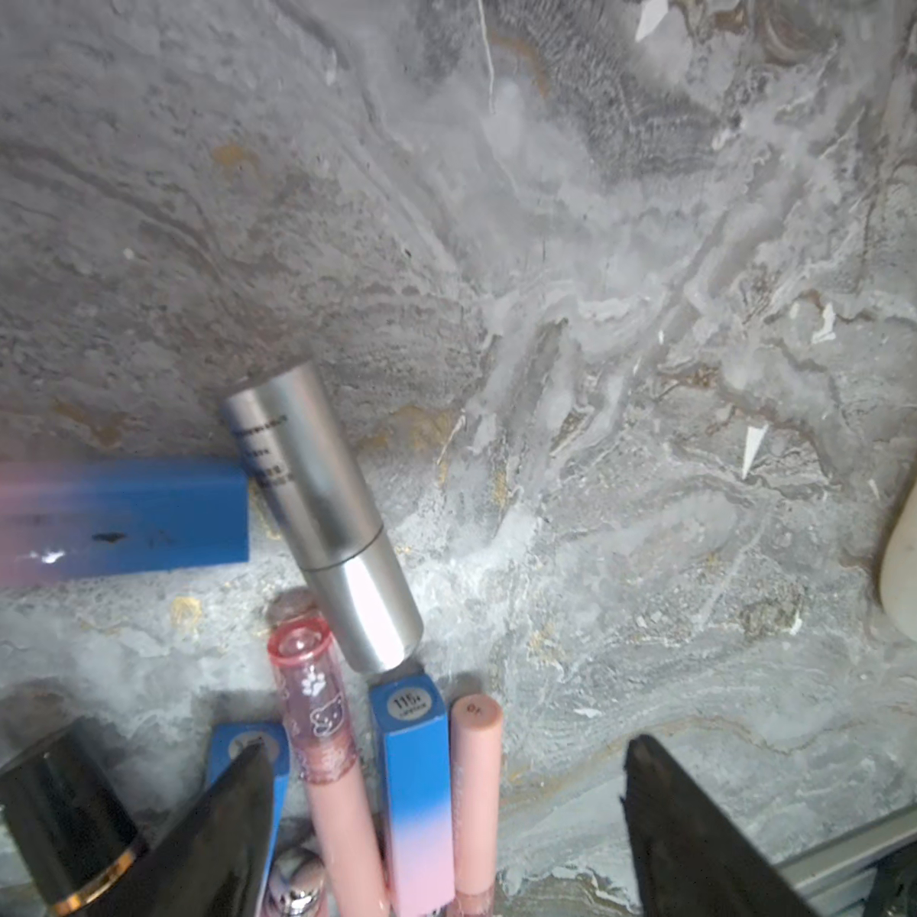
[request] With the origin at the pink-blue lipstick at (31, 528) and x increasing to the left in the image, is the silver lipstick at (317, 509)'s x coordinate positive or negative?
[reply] negative
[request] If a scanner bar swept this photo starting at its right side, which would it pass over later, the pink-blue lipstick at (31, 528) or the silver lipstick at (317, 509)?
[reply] the pink-blue lipstick
